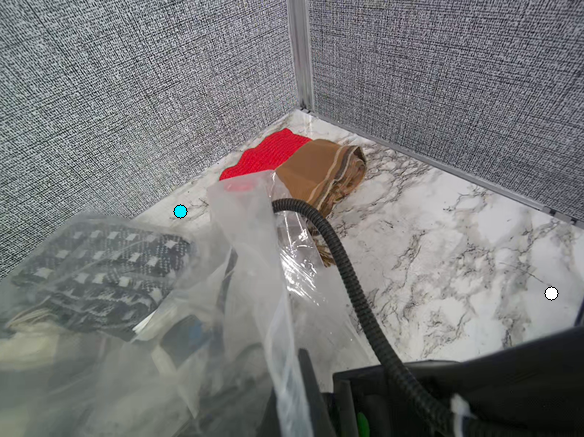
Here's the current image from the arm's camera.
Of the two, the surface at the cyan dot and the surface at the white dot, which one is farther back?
surface at the cyan dot
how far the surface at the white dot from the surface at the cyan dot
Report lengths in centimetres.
64.0
